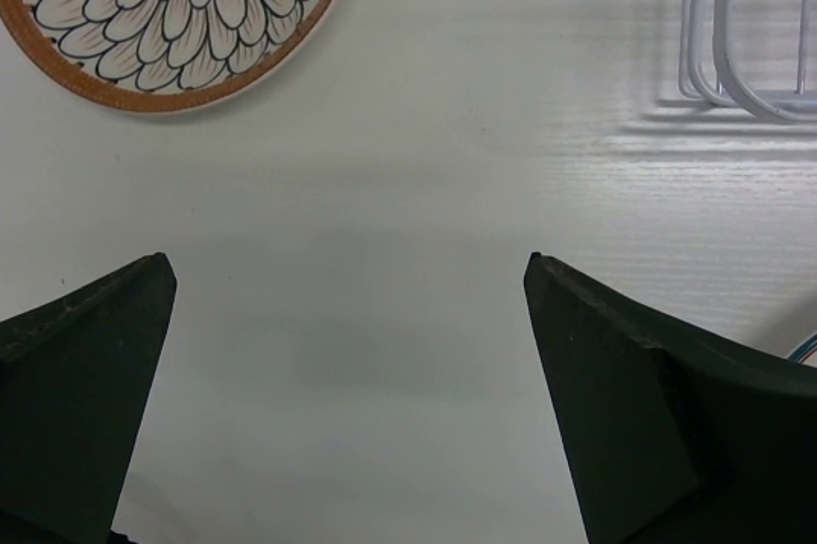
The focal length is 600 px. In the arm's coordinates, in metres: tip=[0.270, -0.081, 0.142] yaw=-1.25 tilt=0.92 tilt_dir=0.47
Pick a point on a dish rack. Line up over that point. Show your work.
Dish rack: at (790, 11)
Going straight down, the gripper lands at: (414, 240)
Error right in the image ≈ 0.162 m
Error up in the image ≈ 0.096 m
Image right, in the arm's axes = (cos(yaw), sin(yaw)) = (cos(-1.25), sin(-1.25)) = (0.315, -0.949)
Image up, in the arm's axes = (-sin(yaw), cos(yaw)) = (0.949, 0.315)
Move = error right × image right + error up × image up = 0.162 × (0.315, -0.949) + 0.096 × (0.949, 0.315) = (0.142, -0.123) m
Goal = tip + move = (0.270, -0.081) + (0.142, -0.123) = (0.412, -0.204) m
Distance to move = √(0.142² + (-0.123)²) = 0.188 m
Already lined up (within 0.02 m)? 0.188 ≥ 0.02, so no
